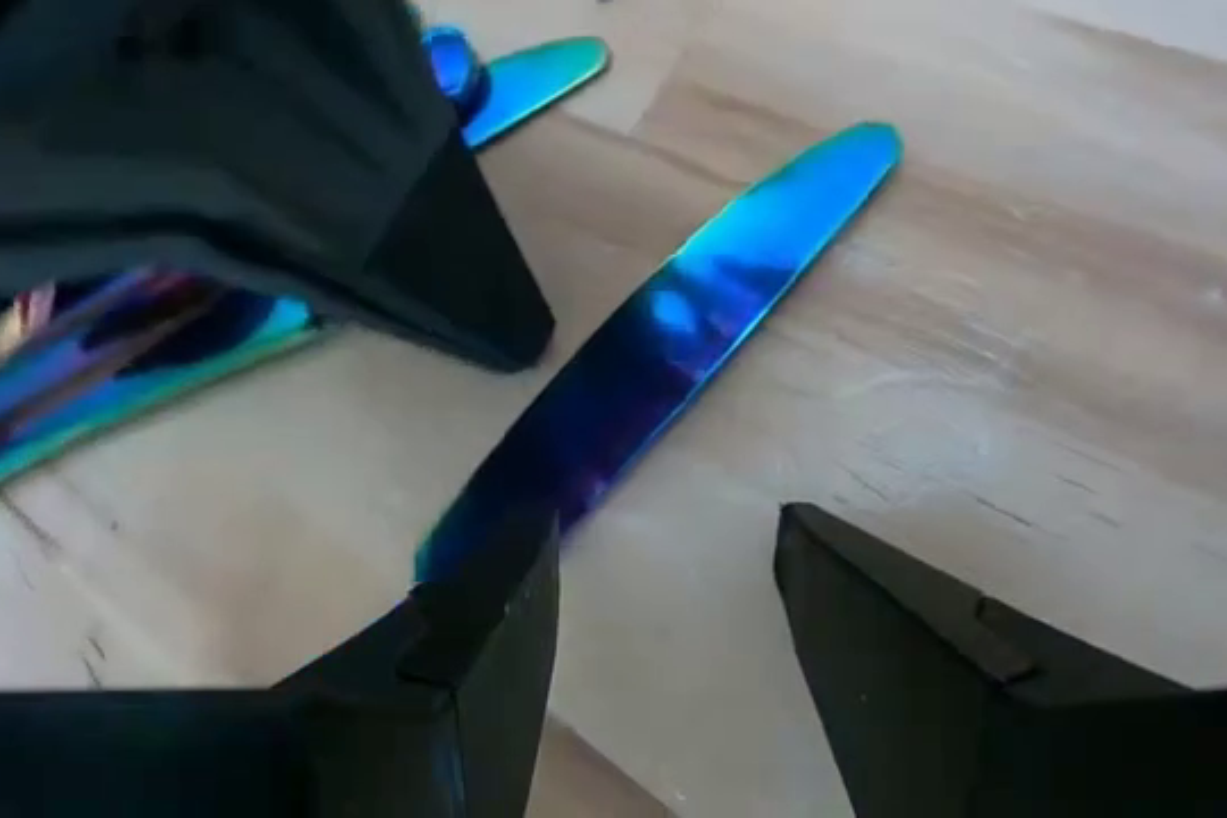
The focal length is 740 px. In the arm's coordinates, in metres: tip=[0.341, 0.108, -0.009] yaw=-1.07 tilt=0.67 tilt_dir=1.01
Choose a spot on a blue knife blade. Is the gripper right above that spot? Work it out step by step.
Blue knife blade: at (669, 341)
Spot straight below the gripper: (690, 539)
Gap right in the image ~ -0.002 m
Gap up in the image ~ 0.032 m
Image right, in the arm's axes = (cos(yaw), sin(yaw)) = (cos(-1.07), sin(-1.07)) = (0.480, -0.877)
Image up, in the arm's axes = (-sin(yaw), cos(yaw)) = (0.877, 0.480)
Move = gap right * image right + gap up * image up = -0.002 * (0.480, -0.877) + 0.032 * (0.877, 0.480) = (0.027, 0.017) m
New position = tip + move = (0.341, 0.108) + (0.027, 0.017) = (0.368, 0.125) m
Length of the move = sqrt(0.027**2 + 0.017**2) = 0.032 m
Lined up (within 0.02 m)? 0.032 >= 0.02, so no
